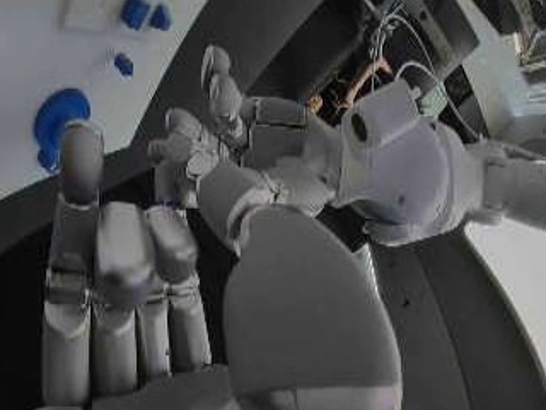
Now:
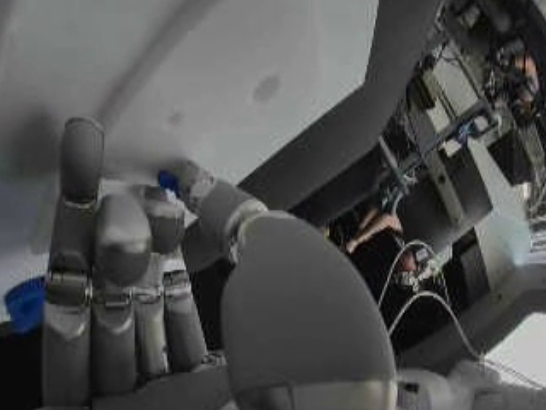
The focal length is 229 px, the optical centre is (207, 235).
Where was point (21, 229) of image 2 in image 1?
[56, 6]
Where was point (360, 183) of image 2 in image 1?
[343, 35]
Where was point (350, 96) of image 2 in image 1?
out of view
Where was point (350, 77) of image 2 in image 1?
out of view
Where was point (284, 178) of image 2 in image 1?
out of view
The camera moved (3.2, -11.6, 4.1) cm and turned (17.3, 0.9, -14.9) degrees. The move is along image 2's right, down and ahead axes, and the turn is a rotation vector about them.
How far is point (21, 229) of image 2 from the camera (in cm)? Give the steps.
Same point in image 1: (56, 6)
Lens distortion: too large to triangulate
Estimated depth ≈ 11.0 cm
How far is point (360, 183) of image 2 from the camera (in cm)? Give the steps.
Same point in image 1: (343, 35)
Lens distortion: too large to triangulate
Estimated depth ≈ 118.8 cm
